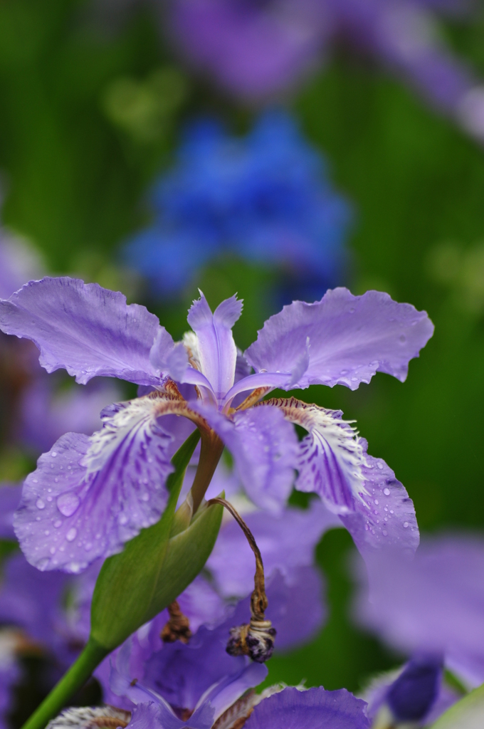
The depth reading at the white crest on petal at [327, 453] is 28.0 centimeters.
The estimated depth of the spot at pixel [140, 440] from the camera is 27.3 centimeters.
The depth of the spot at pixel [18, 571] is 35.6 centimeters.
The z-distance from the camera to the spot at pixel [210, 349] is 30.4 centimeters.
